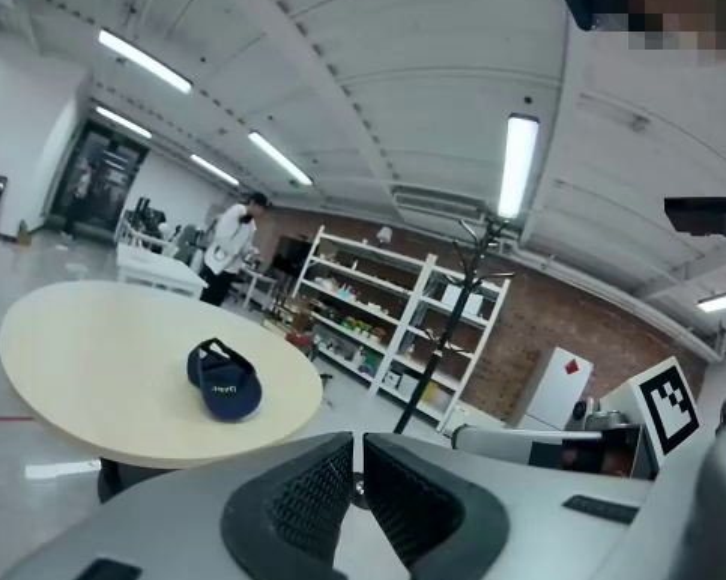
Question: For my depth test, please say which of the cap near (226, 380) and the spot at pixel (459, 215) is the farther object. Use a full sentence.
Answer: Measured from the camera, the farther of the cap near (226, 380) and the spot at pixel (459, 215) is the spot at pixel (459, 215).

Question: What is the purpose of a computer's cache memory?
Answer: Cache memory stores frequently used data close to the processor so that it can be accessed more quickly.

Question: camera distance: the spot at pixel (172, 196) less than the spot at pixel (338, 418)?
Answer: nope

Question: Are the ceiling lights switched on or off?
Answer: Switched on

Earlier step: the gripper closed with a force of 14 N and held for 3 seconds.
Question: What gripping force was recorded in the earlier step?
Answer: 14 N

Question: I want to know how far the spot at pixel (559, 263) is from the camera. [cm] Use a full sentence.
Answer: The spot at pixel (559, 263) is at a depth of 240 centimetres.

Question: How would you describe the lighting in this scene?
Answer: Bright, from overhead strip lights

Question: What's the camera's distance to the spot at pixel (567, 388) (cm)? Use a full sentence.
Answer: The spot at pixel (567, 388) lies at roughly 188 centimetres from the camera.

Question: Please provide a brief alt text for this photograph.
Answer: A dark blue cap rests on a pale round table in a workshop-like room with white shelving and a brick wall.

